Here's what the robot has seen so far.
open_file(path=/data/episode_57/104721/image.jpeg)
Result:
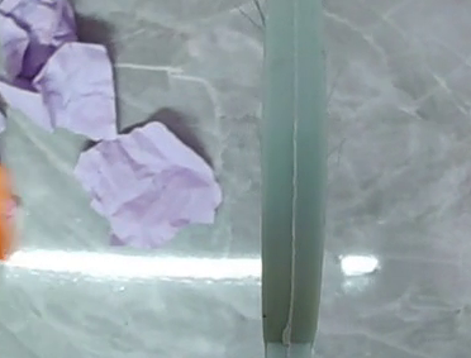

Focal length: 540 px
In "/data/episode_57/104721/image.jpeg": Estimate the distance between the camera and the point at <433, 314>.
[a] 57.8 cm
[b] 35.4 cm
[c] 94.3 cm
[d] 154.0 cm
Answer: [b]
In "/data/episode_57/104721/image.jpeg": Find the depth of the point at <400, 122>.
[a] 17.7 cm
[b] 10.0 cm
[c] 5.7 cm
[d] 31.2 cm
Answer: [d]
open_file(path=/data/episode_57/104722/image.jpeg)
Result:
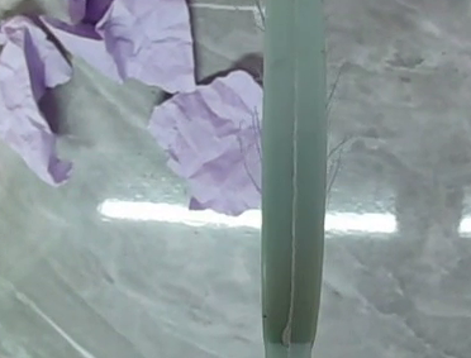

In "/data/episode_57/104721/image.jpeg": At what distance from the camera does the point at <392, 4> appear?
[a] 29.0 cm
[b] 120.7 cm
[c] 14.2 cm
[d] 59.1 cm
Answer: [a]
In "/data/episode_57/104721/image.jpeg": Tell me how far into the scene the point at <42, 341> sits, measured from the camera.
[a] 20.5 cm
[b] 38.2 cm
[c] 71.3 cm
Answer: [b]
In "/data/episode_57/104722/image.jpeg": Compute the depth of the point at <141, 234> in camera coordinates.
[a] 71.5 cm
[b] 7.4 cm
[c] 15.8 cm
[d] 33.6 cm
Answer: [d]
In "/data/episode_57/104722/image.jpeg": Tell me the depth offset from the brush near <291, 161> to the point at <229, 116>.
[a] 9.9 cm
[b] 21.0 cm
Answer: [b]
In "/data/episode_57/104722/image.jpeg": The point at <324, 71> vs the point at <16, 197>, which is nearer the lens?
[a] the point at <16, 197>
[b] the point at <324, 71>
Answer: [b]
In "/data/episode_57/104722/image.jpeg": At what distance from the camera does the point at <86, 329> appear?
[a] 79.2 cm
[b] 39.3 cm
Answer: [b]
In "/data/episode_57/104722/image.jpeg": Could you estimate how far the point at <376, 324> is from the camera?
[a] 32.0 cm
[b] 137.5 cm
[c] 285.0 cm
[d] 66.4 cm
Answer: [a]
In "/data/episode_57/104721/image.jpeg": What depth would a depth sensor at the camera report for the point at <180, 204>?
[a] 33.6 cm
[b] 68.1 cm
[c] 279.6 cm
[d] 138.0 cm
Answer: [a]
